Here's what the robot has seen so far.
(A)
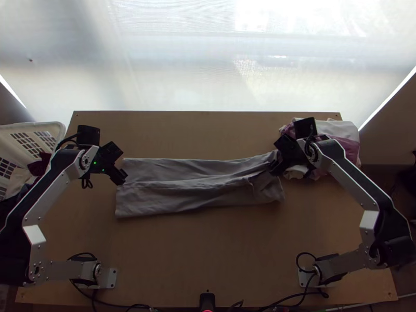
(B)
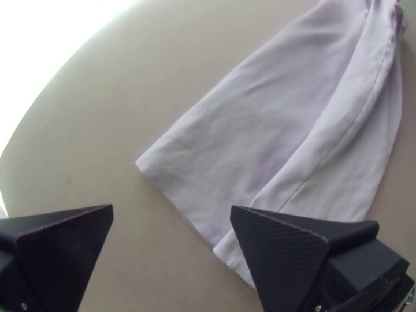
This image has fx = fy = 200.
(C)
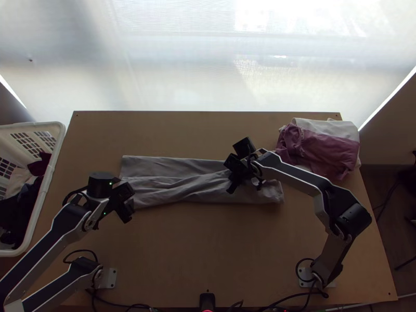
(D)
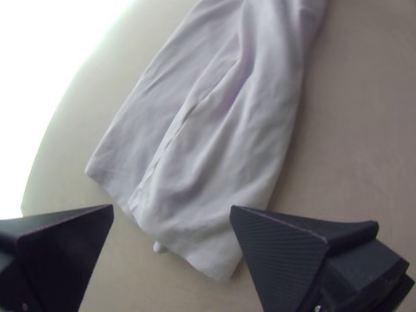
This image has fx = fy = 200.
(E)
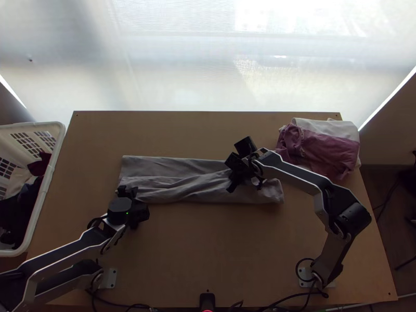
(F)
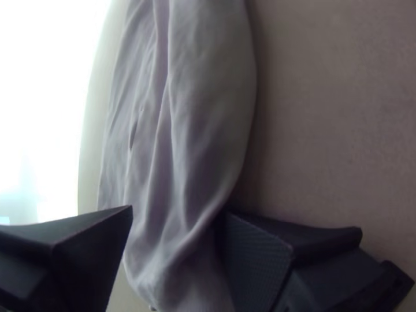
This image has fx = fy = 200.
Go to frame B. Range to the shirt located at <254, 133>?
approximately 0.208 m
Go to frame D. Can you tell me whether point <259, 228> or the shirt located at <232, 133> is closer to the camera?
point <259, 228>
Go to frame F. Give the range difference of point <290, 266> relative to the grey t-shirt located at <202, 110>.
approximately -0.051 m
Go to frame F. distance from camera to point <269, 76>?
approximately 0.086 m
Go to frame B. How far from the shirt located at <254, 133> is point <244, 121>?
approximately 0.016 m
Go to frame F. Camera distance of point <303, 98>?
approximately 0.075 m
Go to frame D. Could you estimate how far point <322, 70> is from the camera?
approximately 0.177 m
